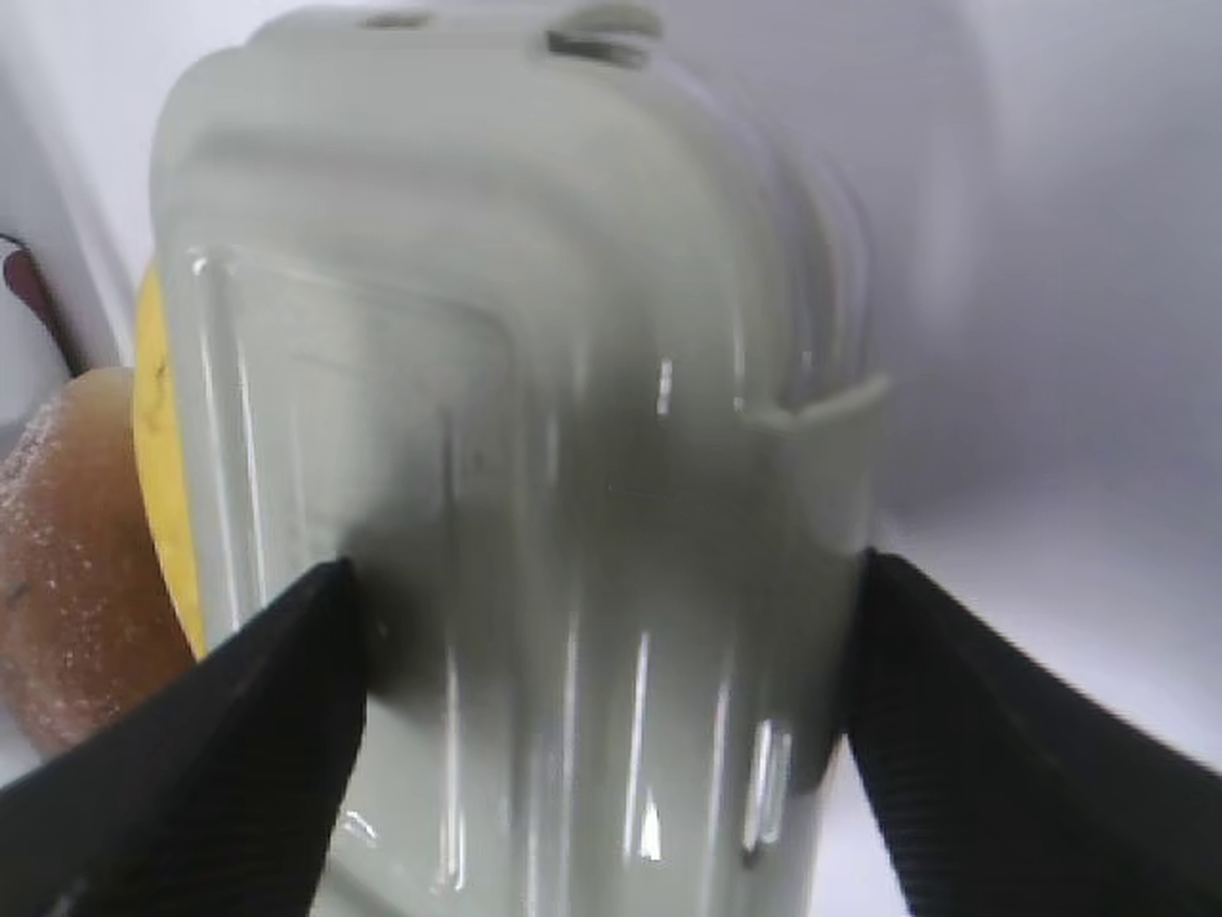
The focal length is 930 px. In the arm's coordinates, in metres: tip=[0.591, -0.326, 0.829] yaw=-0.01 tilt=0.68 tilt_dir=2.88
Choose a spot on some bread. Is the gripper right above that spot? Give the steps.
Bread: at (90, 635)
Going straight down, the gripper lands at: (606, 620)
Error right in the image ≈ -0.142 m
Error up in the image ≈ -0.046 m
Image right, in the arm's axes = (cos(yaw), sin(yaw)) = (cos(-0.01), sin(-0.01)) = (1.000, -0.010)
Image up, in the arm's axes = (-sin(yaw), cos(yaw)) = (0.010, 1.000)
Move = error right * image right + error up * image up = -0.142 * (1.000, -0.010) + (-0.046) * (0.010, 1.000) = (-0.142, -0.045) m
New position = tip + move = (0.591, -0.326) + (-0.142, -0.045) = (0.449, -0.371) m
Length of the move = sqrt((-0.142)^2 + (-0.045)^2) = 0.149 m
Lined up (within 0.02 m)? 0.149 >= 0.02, so no
